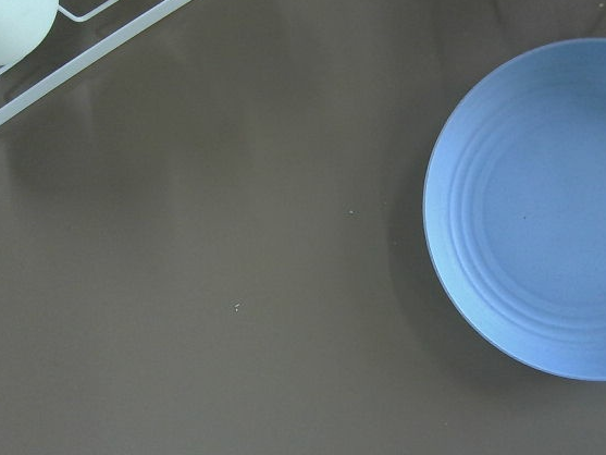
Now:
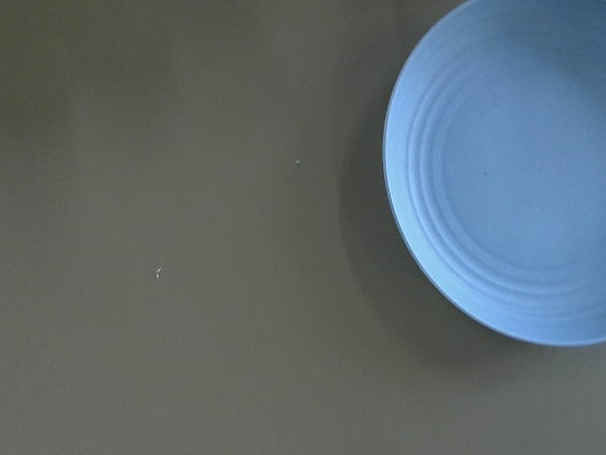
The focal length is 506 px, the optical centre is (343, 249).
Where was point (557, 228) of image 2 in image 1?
[596, 266]
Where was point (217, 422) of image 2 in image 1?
[286, 431]
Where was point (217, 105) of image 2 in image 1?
[285, 164]
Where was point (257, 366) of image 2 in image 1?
[319, 385]
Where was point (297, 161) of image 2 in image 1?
[352, 210]
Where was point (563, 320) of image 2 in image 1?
[598, 354]
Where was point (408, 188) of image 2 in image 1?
[450, 233]
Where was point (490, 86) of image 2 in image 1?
[530, 134]
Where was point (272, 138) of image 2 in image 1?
[331, 191]
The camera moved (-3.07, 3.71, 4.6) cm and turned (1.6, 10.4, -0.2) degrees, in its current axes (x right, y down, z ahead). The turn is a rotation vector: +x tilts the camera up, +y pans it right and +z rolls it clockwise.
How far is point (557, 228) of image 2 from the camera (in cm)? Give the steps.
In image 1: (596, 266)
Lens distortion: small
Corrected for the turn = (596, 266) rotated by (-1.6, -10.4, 0.2) degrees = (490, 279)
Disparity in x = 490 − 557 = -67 px
Pixels from centre = 490 − 343 = 147 px
Depth = (focal length × move right − pixels from centre × move ahead) / disparity = (506 × (-3.07) − 147 × 4.6) / (-67) = (-1553.42 − 676.2) / (-67) = -2229.62 / (-67) = 33.3 cm
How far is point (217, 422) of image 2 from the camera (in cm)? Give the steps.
In image 1: (286, 431)
Lens distortion: small
Corrected for the turn = (286, 431) rotated by (-1.6, -10.4, 0.2) degrees = (188, 454)
Disparity in y = 454 − 422 = 32 px
Pixels from centre = 454 − 249 = 205 px
Depth = (focal length × move down − pixels from centre × move ahead) / disparity = (506 × 3.71 − 205 × 4.6) / 32 = (1877.26 − 943) / 32 = 934.26 / 32 = 29.2 cm
